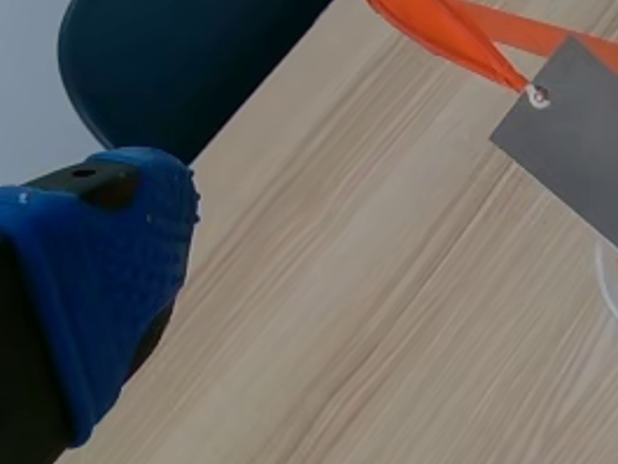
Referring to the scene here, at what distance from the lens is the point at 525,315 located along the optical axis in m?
0.379

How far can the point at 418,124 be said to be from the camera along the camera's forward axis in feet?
1.595

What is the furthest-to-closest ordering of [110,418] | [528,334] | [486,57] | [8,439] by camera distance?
[110,418]
[528,334]
[486,57]
[8,439]

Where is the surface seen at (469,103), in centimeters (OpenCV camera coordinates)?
(8.4, -6.7, 47.2)

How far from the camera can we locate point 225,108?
2.113 ft

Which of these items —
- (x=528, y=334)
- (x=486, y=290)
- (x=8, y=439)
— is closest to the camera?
(x=8, y=439)

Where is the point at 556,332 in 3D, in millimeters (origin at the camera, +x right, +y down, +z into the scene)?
(101, 41, 365)

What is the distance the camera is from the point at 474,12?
0.510m

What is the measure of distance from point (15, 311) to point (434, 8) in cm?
19.5

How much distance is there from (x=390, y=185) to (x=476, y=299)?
0.316 feet

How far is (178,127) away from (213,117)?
0.024 metres

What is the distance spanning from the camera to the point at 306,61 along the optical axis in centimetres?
57.8

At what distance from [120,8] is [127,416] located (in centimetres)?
28.7

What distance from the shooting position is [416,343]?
406mm

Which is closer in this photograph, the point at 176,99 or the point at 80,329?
the point at 80,329

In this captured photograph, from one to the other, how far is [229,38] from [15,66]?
0.733 meters

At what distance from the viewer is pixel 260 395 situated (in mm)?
445

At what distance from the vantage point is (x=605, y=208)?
26.9cm

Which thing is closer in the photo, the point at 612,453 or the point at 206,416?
the point at 612,453

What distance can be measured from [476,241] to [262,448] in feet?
0.441

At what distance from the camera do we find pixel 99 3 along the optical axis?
0.639 m

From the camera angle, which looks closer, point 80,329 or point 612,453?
point 80,329

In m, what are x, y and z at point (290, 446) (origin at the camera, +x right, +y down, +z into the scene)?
(-0.007, 0.095, 0.416)
